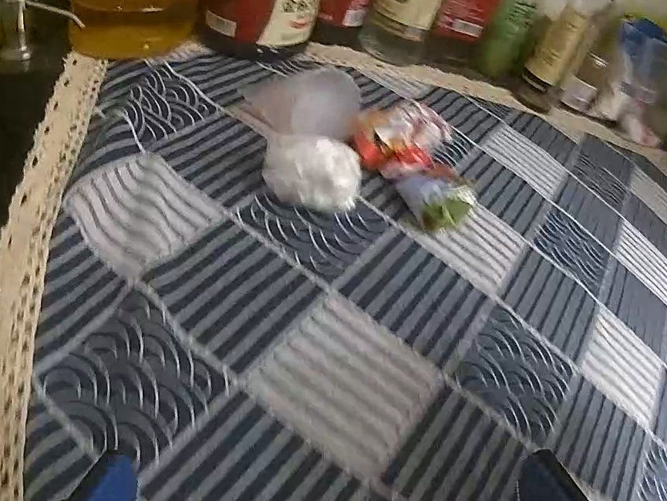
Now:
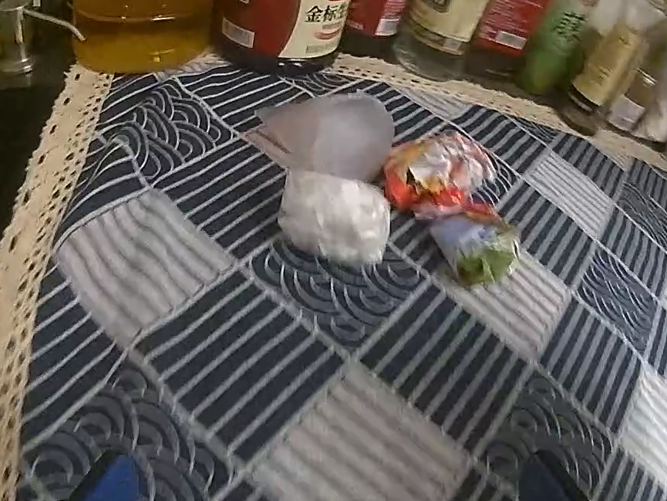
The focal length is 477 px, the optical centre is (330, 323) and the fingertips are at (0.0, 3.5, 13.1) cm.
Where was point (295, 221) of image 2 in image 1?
[277, 173]
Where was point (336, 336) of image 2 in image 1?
[316, 270]
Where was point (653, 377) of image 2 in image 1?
[609, 317]
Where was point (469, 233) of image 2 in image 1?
[430, 186]
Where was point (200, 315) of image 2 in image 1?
[196, 252]
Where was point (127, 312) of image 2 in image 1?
[131, 252]
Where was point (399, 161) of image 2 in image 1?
[366, 125]
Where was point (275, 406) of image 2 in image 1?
[265, 328]
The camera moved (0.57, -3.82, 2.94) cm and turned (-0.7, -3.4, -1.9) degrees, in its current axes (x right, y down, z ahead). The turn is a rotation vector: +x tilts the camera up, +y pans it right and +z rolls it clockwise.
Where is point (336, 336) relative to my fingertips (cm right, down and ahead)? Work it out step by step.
In image 1: (316, 270)
Lens distortion: small
Corrected for the turn = (316, 270) rotated by (0.7, 3.4, 1.9) degrees = (346, 264)
Parallax in y = 264 - 336 = -72 px
Pixels from centre = 264 - 323 = -59 px
Depth = (focal length × move down - pixels from centre × move ahead) / parallax = (477 × (-3.82) - (-59) × 2.94) / (-72) = (-1822.14 - (-173.46)) / (-72) = -1648.68 / (-72) = 22.9 cm
Right of the camera = (x - centre x) × depth / focal length = (336 - 330) × 22.9 / 477 = 0.3 cm
Down from the camera = (y - centre y) × depth / focal length = (336 - 323) × 22.9 / 477 = 0.6 cm
From the fingertips = (right, down, depth) - fingertips = (0.3, 0.6, 22.9) - (0.0, 3.5, 13.1) = (0.3, -2.9, 9.8) cm
Would closing now pinch that exact spot? no
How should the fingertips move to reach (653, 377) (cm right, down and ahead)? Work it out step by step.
In image 1: (609, 317)
Lens distortion: too large to triangulate
Depth ≈ 27.3 cm
Right of the camera ≈ 22.3 cm
Down from the camera ≈ 3.8 cm
From the fingertips = (right, down, depth) - fingertips = (22.3, 3.8, 27.3) - (0.0, 3.5, 13.1) = (22.3, 0.3, 14.2) cm
Would closing now pinch that exact spot? no
